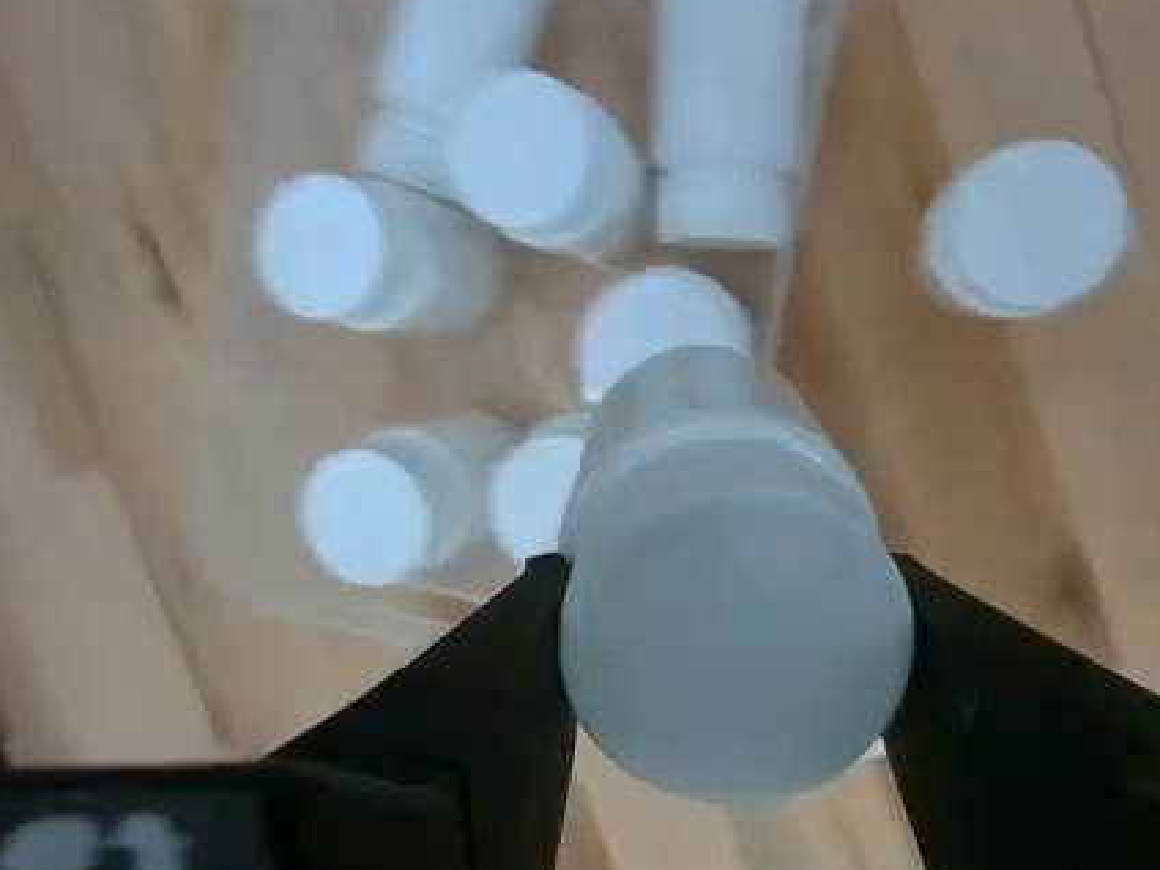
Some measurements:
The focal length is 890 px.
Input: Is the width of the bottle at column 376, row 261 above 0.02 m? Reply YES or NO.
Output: YES.
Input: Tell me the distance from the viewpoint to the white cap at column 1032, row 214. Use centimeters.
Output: 18.8 cm.
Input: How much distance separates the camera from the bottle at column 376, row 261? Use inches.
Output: 8.3 in.
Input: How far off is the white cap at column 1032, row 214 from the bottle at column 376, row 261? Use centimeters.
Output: 14.9 cm.
